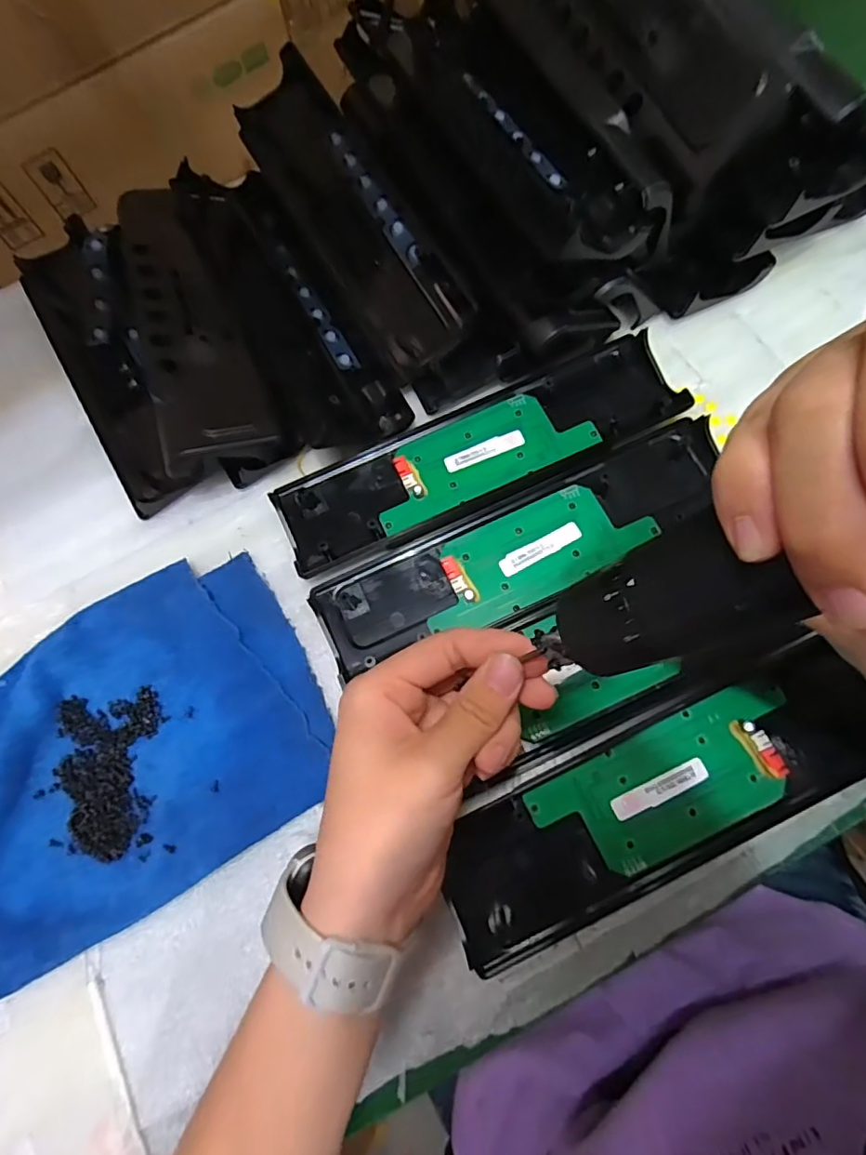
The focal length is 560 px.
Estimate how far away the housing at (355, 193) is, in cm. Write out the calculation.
Edge pixels: (274, 90), (449, 355)
True span ≈ 20.8 cm
Span in the image = √((449 - 274)² + (355 - 90)²) = 318 px
Depth = focal length · true span / span in the image = 560 · 20.8 / 318 = 36.6 cm
